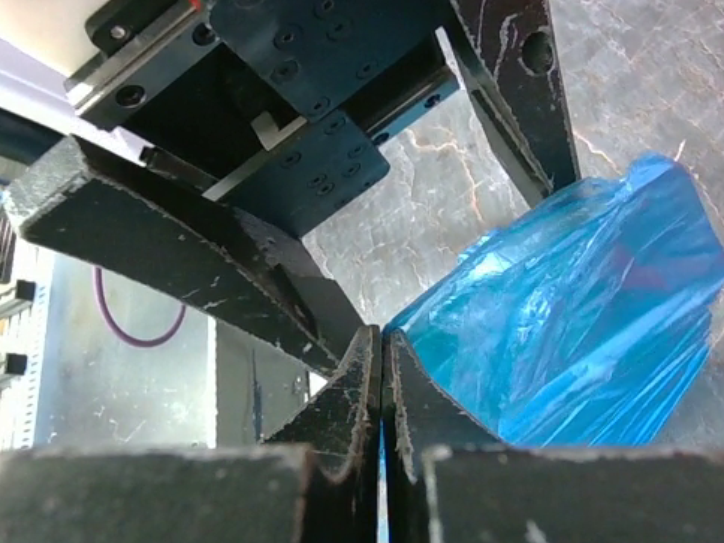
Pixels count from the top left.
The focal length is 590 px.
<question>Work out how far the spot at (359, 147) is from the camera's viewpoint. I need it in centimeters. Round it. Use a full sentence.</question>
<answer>The distance from the camera to the spot at (359, 147) is 17 cm.</answer>
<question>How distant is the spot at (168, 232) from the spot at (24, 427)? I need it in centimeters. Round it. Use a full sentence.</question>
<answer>From the spot at (24, 427) to the spot at (168, 232) it is 80 cm.</answer>
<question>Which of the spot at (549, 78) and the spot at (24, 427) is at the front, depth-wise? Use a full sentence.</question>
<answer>Looking at the spot at (549, 78) and the spot at (24, 427), the camera sits closer to the spot at (549, 78).</answer>
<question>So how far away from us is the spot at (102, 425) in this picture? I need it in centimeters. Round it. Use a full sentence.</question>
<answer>The spot at (102, 425) sits 68 cm from the camera.</answer>
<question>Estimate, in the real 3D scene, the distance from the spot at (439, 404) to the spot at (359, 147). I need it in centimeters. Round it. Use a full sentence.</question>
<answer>The 3D distance between the spot at (439, 404) and the spot at (359, 147) comes to 10 cm.</answer>
